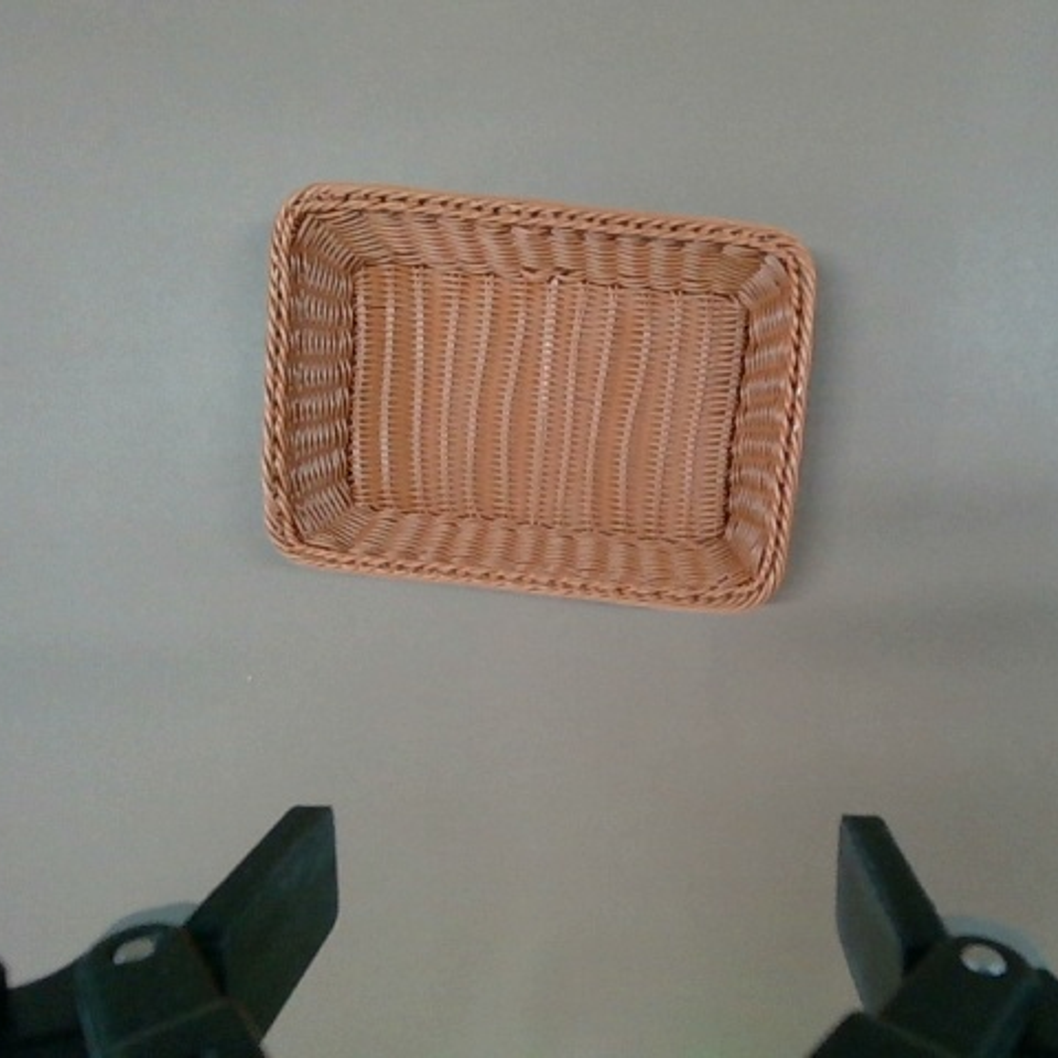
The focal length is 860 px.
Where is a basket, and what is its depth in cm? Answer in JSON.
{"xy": [530, 395], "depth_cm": 60.2}
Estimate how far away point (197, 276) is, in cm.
59.9
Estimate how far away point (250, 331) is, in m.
0.60
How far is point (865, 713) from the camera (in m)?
0.63
